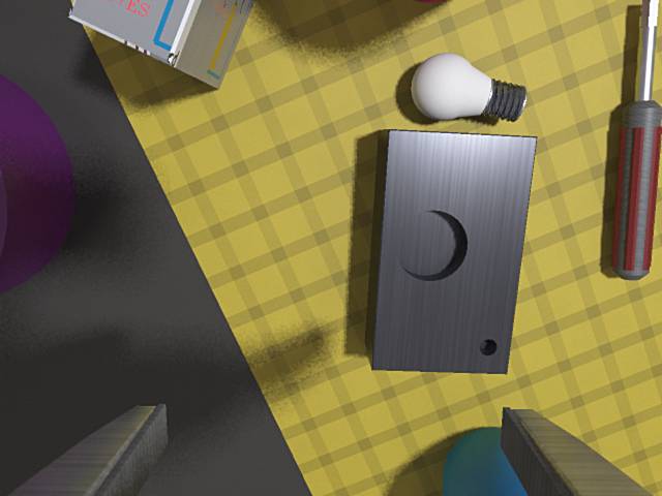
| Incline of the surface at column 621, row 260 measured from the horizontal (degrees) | 68° |
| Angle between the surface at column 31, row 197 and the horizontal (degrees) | 90° |
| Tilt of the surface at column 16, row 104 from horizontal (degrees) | 90° |
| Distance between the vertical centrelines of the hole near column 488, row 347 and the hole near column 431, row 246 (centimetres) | 5 cm |
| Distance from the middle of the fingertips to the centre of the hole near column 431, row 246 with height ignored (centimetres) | 4 cm |
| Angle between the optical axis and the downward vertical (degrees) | 12° |
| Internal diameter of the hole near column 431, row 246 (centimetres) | 3 cm |
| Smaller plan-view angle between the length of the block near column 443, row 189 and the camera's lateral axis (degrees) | 87° |
